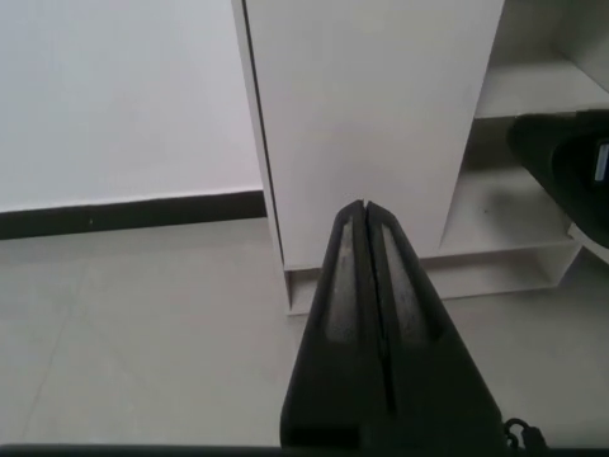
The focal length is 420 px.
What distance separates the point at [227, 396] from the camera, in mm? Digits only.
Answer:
606
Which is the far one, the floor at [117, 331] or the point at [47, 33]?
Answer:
floor at [117, 331]
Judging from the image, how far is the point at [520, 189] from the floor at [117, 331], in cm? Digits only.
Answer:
70.3
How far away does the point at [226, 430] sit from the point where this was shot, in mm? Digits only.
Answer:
576
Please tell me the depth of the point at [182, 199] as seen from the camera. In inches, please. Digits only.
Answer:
30.0
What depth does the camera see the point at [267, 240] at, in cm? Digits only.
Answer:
77.0
